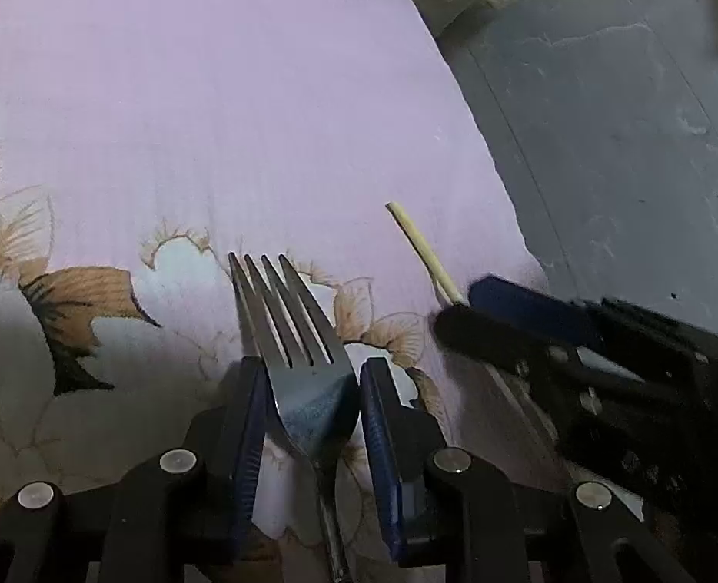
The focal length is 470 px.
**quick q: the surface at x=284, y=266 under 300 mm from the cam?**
yes

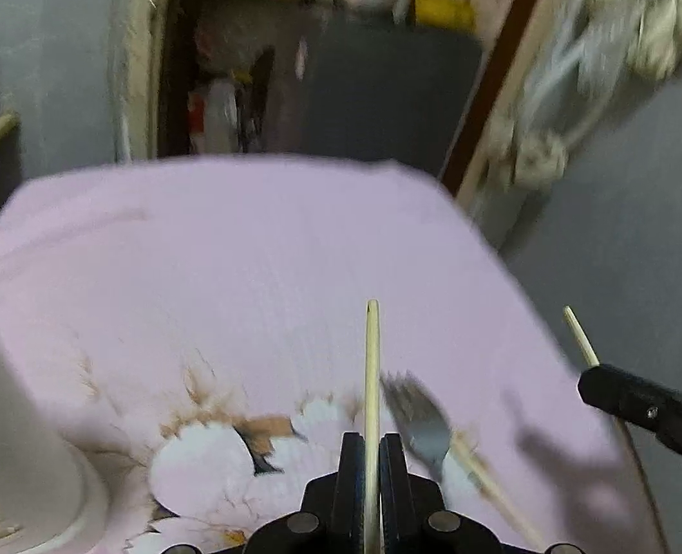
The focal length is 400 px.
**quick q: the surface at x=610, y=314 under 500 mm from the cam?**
no

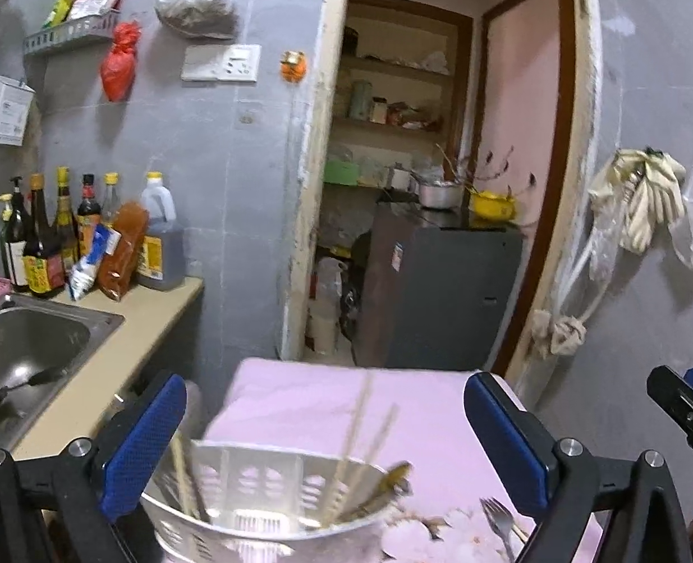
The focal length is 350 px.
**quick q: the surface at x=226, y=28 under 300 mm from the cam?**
no

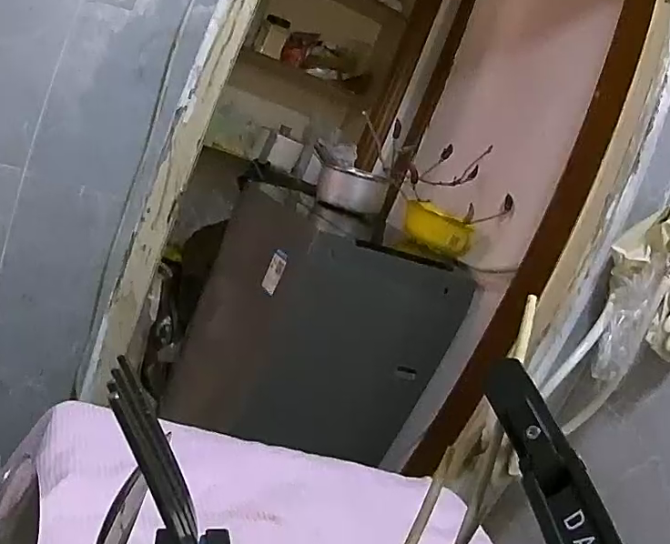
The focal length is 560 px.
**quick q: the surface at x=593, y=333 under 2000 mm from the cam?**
yes

